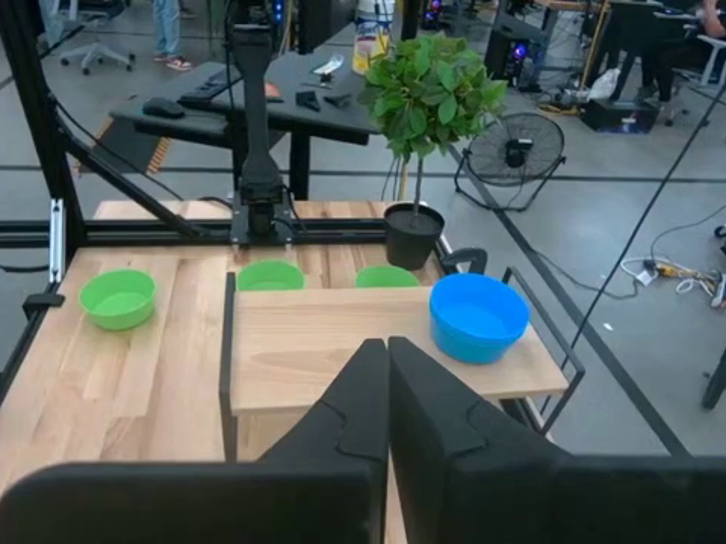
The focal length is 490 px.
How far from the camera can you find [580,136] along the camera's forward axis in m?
4.101

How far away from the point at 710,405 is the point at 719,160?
288.6 centimetres

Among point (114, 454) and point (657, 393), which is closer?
point (114, 454)

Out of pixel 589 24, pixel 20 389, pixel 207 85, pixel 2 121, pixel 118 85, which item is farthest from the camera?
pixel 589 24

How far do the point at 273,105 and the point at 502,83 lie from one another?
0.706 m

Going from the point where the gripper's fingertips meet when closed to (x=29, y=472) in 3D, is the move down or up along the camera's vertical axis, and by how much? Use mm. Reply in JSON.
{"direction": "down", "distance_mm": 225}

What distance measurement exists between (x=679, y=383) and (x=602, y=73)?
365.2 centimetres

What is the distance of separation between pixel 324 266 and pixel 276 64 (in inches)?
35.70

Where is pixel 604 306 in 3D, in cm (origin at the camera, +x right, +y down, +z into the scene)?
(112.1, 15.9, 232.6)

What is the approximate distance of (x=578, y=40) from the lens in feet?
17.322

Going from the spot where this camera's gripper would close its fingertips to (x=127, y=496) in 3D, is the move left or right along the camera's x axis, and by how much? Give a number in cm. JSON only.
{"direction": "left", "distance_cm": 2.2}

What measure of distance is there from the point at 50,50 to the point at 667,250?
5.269m

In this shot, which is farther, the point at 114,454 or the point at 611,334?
the point at 611,334

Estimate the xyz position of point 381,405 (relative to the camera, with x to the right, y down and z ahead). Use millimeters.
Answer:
(3, 20, 73)

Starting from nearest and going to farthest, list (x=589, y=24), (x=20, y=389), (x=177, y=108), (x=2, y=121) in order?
(x=20, y=389) → (x=177, y=108) → (x=2, y=121) → (x=589, y=24)

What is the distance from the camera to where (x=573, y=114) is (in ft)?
15.097

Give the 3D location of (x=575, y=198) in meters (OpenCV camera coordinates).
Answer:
(1.351, -0.468, 3.186)

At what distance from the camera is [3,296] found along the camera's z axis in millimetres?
1968

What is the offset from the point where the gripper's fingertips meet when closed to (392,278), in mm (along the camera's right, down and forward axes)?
(47, -7, 800)

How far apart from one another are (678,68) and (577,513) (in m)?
5.381

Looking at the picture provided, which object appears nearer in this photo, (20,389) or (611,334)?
(20,389)

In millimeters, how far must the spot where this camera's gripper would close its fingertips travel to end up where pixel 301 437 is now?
50

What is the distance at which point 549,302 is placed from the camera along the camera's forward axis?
7.521 ft

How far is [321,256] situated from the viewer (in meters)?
0.993

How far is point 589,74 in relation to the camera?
4.673 m

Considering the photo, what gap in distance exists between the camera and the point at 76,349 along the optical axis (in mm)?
730

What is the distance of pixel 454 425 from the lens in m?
0.068
